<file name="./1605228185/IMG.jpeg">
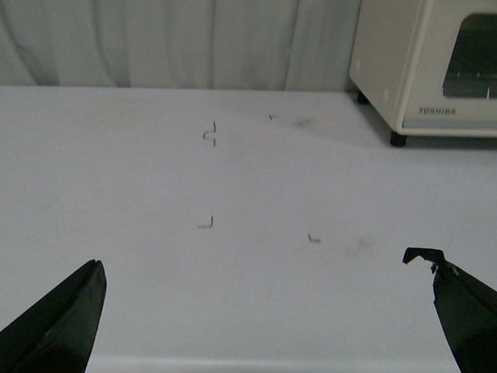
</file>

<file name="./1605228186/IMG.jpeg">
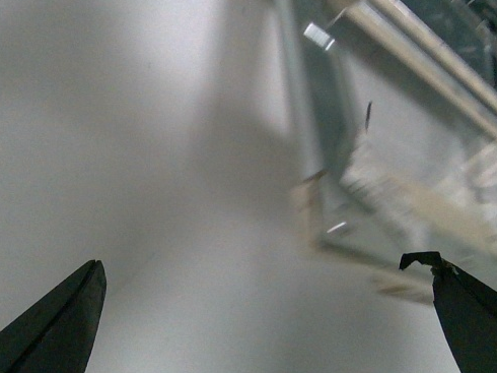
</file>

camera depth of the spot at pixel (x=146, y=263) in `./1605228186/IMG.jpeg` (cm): 16.5
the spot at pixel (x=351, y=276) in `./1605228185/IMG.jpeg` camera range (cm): 36.3
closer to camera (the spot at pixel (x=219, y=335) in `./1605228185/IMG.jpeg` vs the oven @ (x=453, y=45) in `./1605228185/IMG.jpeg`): spot at pixel (x=219, y=335) in `./1605228185/IMG.jpeg`
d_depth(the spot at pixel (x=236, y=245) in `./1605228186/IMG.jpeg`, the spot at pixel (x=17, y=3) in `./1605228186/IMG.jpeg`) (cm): 5.0
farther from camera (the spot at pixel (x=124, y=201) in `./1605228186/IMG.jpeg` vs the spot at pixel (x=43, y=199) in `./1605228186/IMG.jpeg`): spot at pixel (x=124, y=201) in `./1605228186/IMG.jpeg`
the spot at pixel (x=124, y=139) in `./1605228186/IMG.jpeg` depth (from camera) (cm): 16.6
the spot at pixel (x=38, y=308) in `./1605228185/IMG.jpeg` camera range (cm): 7.7
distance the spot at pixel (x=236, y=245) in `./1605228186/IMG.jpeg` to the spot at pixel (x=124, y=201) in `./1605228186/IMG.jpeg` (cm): 6.1
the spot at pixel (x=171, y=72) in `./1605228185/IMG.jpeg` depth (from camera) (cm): 67.2
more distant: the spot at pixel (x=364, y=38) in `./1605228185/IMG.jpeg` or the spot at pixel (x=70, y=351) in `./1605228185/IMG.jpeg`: spot at pixel (x=364, y=38) in `./1605228185/IMG.jpeg`
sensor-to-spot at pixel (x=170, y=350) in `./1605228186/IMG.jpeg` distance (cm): 16.5
